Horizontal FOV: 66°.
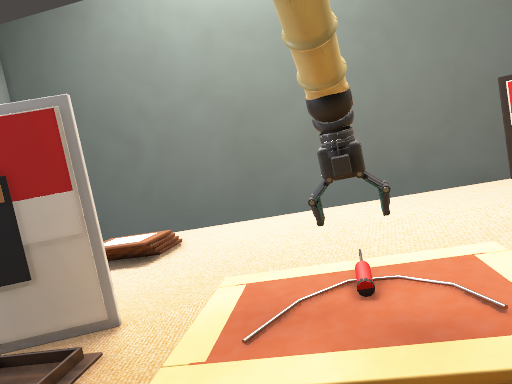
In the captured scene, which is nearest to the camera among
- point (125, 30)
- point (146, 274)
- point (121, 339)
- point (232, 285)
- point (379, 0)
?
point (121, 339)

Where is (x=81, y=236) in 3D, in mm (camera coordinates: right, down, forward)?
(-414, 106, 934)

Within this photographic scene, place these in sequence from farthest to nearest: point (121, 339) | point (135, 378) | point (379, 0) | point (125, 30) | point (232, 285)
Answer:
point (125, 30) > point (379, 0) > point (232, 285) > point (121, 339) > point (135, 378)

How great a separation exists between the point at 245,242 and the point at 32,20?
2.473 metres

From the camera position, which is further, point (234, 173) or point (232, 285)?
point (234, 173)

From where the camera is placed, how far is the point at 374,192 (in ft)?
8.585

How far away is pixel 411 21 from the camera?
2454 mm

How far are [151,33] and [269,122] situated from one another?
40.65 inches

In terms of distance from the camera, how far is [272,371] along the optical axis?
59.8 cm

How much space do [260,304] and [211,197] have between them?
6.463ft

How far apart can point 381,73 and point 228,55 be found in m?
1.014

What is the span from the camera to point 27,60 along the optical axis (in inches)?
114.52

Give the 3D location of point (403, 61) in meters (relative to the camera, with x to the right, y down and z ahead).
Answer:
(0.933, -0.826, 2.490)

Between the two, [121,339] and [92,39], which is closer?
[121,339]

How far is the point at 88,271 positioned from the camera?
3.090ft

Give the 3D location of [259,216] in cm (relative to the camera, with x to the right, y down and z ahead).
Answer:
(2.5, 17.2, 276.5)

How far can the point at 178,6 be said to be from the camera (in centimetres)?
267.9

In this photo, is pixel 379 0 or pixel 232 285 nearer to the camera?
pixel 232 285

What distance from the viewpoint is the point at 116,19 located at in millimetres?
2761

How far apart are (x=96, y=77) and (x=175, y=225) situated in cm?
120.9

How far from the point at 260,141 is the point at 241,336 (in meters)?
2.060

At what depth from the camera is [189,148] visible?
2.788m

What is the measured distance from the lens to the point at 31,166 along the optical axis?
2.975ft
